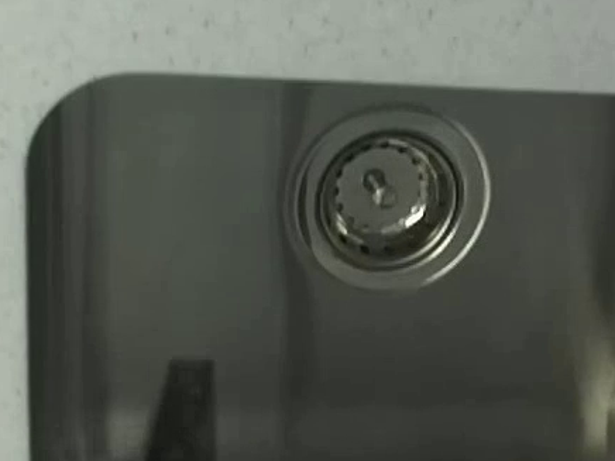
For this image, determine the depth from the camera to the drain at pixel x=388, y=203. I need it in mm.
619 millimeters.
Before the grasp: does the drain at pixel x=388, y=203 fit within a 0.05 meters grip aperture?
No.
